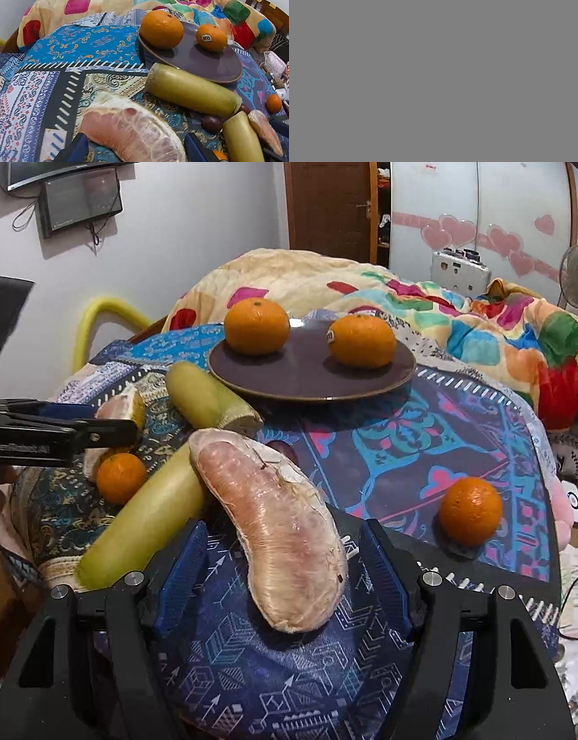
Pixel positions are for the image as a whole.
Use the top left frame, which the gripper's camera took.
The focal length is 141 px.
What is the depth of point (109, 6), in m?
0.400
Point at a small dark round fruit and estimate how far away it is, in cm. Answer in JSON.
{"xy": [212, 122], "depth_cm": 13.5}
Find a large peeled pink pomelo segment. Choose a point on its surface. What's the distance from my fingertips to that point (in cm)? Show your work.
Where the fingertips would meet: pixel (135, 134), depth ≈ 13.1 cm
Large peeled pink pomelo segment: pixel (137, 149), depth ≈ 10.9 cm
Ahead = object depth − fingertip depth = 10.9 − 13.1 = -2.2 cm
Right of the fingertips ≈ 0.2 cm
Down from the fingertips ≈ 0.7 cm
Distance = √(ahead² + right² + down²) = √((-2.2)² + 0.2² + 0.7²) = 2.3 cm
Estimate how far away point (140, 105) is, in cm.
12.6
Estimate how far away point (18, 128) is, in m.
0.114
